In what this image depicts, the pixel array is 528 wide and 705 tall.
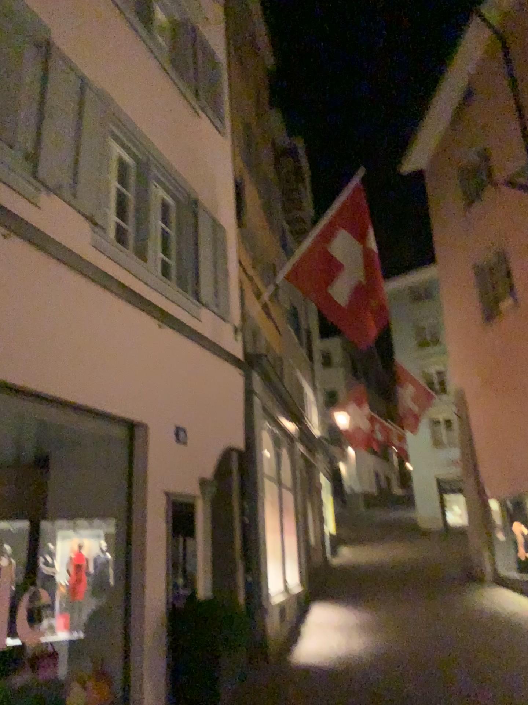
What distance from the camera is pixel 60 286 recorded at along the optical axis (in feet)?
13.6

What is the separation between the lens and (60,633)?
395 cm

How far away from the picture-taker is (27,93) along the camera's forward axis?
13.6 ft

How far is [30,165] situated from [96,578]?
3.09m

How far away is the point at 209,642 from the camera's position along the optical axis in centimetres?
454

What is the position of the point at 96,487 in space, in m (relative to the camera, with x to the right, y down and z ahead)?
(-1.32, 1.13, 4.64)

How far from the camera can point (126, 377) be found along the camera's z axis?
4746 mm

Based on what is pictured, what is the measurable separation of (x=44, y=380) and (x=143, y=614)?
1.99 meters

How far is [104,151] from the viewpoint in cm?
489

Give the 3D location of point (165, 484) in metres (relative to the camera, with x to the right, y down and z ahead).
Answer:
(-0.82, 1.18, 4.93)

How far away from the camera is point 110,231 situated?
484 cm

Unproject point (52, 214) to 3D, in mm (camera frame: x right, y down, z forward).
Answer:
(-1504, -929, 4180)

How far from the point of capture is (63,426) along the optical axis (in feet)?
14.0

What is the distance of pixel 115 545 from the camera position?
15.4ft
